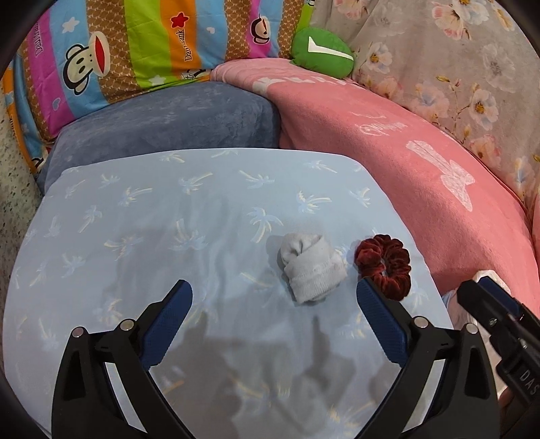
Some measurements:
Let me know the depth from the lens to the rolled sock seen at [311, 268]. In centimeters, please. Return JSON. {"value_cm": 17.3}
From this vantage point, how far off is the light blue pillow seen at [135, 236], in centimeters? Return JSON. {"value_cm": 20.6}
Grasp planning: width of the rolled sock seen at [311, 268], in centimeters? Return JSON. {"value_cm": 5.5}
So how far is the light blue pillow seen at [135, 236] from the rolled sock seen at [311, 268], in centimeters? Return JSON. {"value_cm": 20.1}
